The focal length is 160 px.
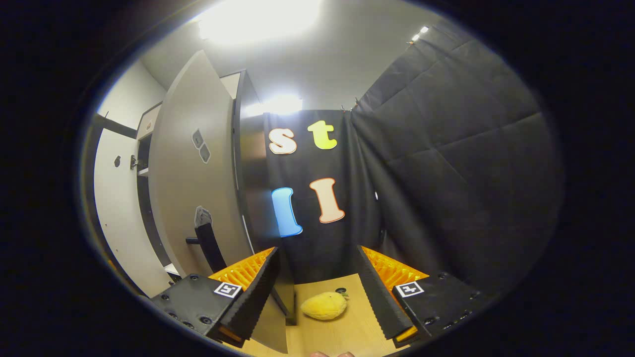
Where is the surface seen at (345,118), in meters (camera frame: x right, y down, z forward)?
(0.239, -0.630, 1.256)

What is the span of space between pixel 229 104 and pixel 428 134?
2.389ft

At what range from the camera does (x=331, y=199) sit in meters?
1.020

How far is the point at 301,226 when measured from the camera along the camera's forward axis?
0.886 m

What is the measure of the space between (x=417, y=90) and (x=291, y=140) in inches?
33.10

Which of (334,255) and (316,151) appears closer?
(334,255)

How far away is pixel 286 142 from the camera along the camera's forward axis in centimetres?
100.6

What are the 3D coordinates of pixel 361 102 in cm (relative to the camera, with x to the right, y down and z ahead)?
(33.0, -68.0, 101.6)

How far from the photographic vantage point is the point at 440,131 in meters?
0.453

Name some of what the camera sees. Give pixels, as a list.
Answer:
- yellow plush fruit [325,305]
- wooden table [342,331]

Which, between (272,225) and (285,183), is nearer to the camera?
(272,225)

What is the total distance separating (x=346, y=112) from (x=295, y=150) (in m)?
0.673

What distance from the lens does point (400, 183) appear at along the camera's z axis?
2.567 ft

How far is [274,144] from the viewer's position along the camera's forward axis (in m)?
0.955

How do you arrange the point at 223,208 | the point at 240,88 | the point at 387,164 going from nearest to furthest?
the point at 223,208
the point at 240,88
the point at 387,164

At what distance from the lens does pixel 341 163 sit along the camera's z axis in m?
1.127

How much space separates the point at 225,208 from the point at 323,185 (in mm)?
792

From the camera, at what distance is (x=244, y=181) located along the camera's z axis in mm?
336
